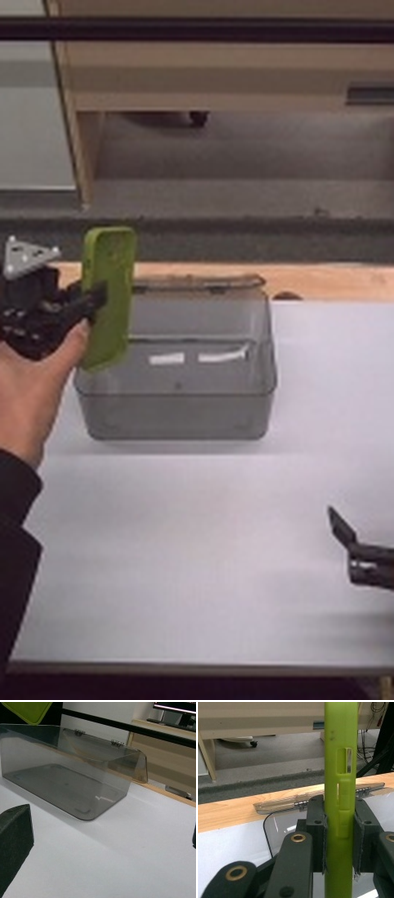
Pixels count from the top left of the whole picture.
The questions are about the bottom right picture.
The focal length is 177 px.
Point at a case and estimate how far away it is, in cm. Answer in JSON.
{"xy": [341, 784], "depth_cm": 8.6}
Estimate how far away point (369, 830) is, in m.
0.08
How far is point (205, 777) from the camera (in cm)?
132.1
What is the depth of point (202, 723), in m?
1.08
